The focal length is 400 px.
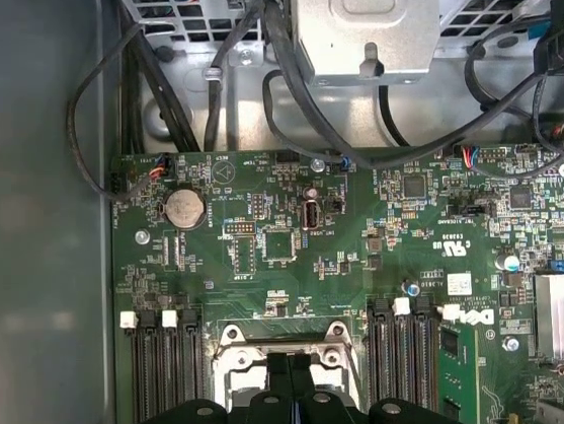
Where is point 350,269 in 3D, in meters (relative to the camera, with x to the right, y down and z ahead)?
(0.036, 0.030, 0.215)

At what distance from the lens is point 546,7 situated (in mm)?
196

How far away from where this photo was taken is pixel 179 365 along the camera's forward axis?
20.5cm

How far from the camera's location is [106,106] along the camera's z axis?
209 mm

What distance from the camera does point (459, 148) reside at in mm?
203

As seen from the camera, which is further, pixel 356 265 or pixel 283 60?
pixel 356 265

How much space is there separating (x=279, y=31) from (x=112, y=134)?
0.381 feet

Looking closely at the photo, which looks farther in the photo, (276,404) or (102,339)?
(102,339)

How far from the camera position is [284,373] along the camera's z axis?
0.135 meters

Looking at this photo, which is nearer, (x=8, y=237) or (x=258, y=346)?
(x=8, y=237)

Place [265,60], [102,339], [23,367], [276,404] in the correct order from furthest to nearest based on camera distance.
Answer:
[265,60] → [102,339] → [23,367] → [276,404]

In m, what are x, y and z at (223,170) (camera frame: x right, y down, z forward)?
(-0.031, -0.022, 0.213)

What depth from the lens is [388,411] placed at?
4.20 inches

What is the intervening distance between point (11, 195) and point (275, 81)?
0.488ft

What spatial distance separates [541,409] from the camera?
0.630 ft

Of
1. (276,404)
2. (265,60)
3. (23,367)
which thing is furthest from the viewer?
(265,60)

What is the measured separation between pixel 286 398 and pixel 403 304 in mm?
101

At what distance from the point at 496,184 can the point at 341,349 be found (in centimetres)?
12.1

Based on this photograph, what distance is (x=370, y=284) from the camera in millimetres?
215

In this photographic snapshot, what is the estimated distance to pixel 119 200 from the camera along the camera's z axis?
19.4 cm

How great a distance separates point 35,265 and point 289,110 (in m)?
0.149

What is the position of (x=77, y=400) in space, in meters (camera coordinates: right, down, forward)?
(-0.090, 0.082, 0.171)

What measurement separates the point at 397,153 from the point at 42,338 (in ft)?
0.591
